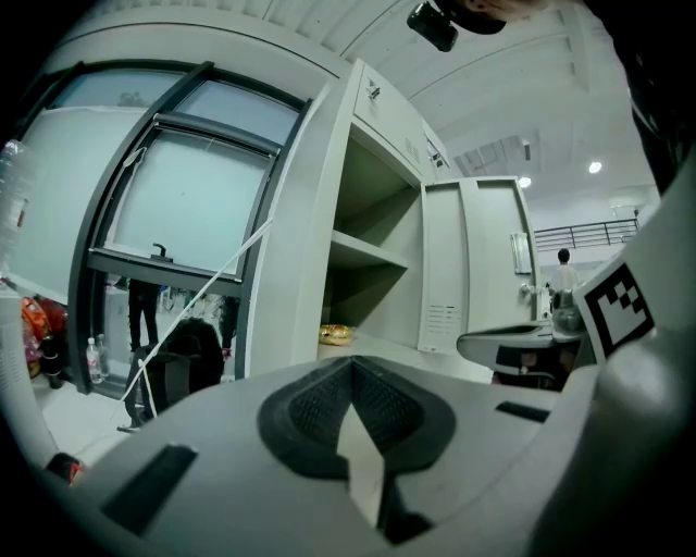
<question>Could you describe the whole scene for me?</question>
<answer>This is a fisheye view over a grey gripper facing a pale metal locker with its door open and a small yellow packet inside. To the left are dark-framed windows, a white cord, some clear bottles and a black bag-like object. On the right, a person stands in the background near a railing, under a white ceiling with round lights.</answer>
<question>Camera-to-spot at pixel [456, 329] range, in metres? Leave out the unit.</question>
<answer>0.30</answer>
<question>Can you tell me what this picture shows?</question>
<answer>A gripper with black ridged pads is in front of an open pale metal locker that has a small yellow packet inside, next to a dark-framed window.</answer>
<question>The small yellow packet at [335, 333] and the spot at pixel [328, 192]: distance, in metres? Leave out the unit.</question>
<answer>0.26</answer>
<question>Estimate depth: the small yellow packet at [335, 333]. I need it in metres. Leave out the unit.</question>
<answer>0.33</answer>
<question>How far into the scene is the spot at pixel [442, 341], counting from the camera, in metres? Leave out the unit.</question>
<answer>0.31</answer>
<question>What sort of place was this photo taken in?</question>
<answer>An indoor room with lockers and large windows</answer>
